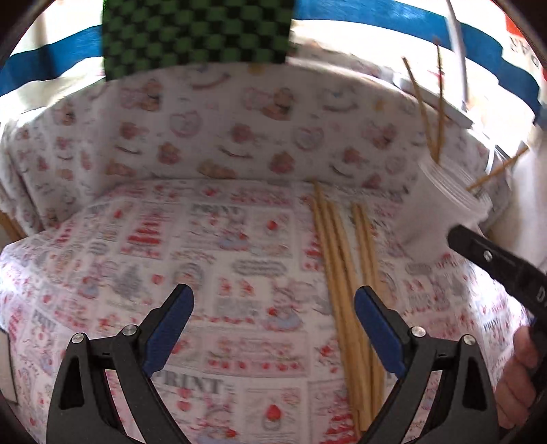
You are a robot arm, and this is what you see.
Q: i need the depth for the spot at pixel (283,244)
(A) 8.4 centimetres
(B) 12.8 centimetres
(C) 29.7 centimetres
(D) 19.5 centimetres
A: (D) 19.5 centimetres
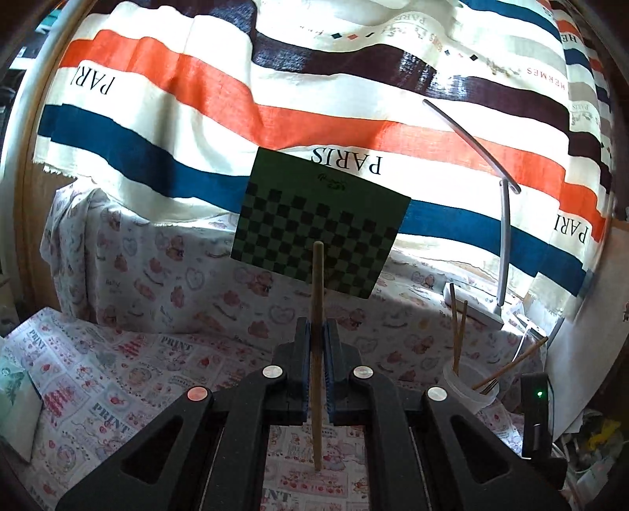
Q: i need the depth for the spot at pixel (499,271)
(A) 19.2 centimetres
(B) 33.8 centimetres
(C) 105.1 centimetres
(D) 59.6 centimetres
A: (B) 33.8 centimetres
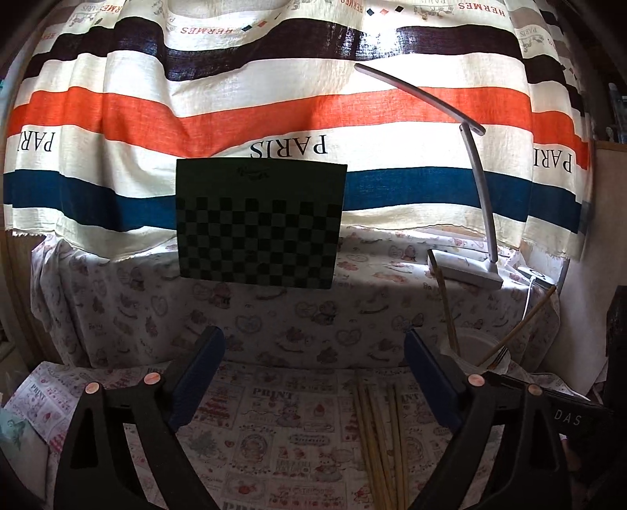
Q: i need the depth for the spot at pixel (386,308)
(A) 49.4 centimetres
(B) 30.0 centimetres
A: (B) 30.0 centimetres
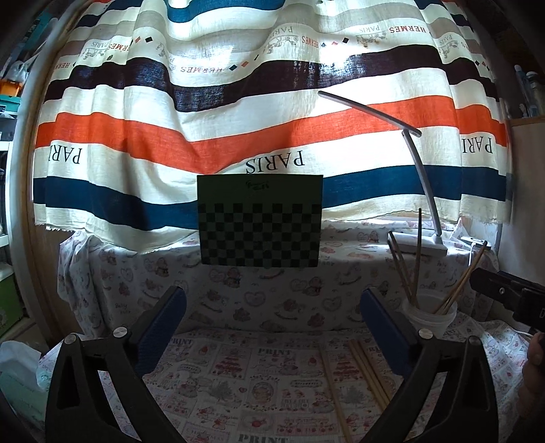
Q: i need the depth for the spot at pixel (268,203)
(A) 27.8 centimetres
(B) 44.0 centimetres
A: (A) 27.8 centimetres
